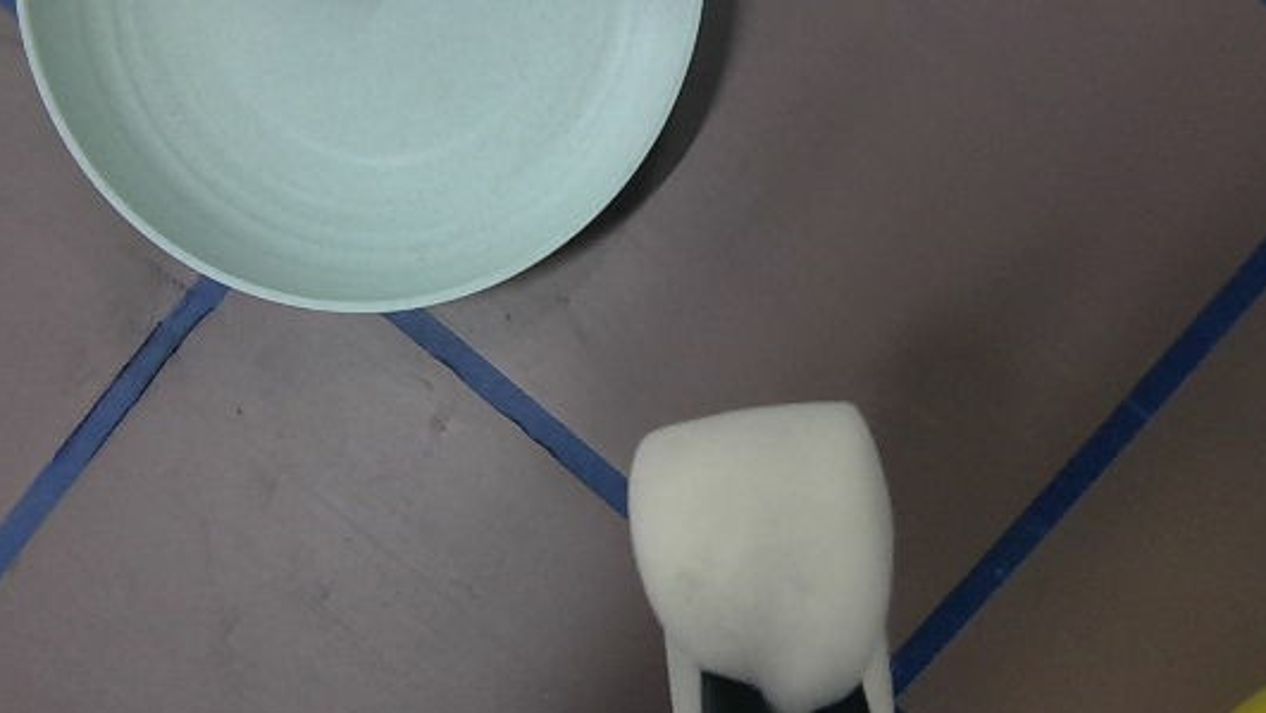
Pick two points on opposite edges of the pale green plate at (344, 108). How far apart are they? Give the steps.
Real size ~ 19.5 cm
Edges: (22, 21), (697, 21)
Size in pixels = 697 - 22 = 675 px
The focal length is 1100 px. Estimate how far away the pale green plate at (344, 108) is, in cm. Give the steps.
Distance = focal length * real size / size in pixels = 1100 * 19.5 / 675 = 31.8 cm
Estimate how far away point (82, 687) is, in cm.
35.7
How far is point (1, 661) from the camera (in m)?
0.358
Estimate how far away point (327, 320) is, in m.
0.344
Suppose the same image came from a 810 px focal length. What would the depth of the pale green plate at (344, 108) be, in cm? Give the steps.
Distance = focal length * real size / size in pixels = 810 * 19.5 / 675 = 23.4 cm
